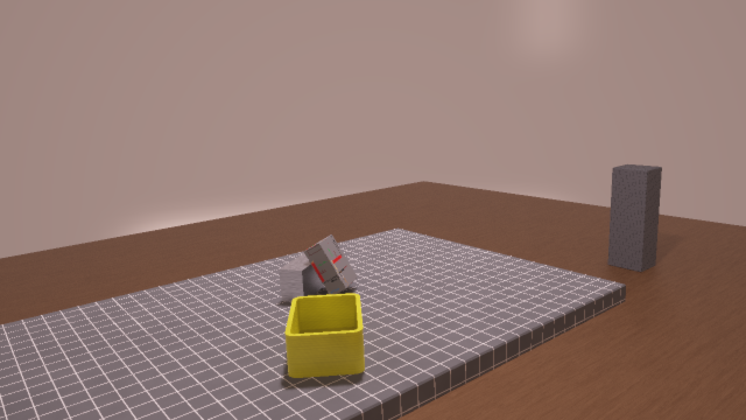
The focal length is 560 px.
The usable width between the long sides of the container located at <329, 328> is 7.7 centimetres.
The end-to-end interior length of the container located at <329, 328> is 11.1 centimetres.
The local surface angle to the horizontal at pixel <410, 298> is 0 degrees.
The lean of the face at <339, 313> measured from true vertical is 0 degrees.
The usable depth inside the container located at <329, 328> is 4.5 centimetres.
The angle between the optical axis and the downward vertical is 78 degrees.
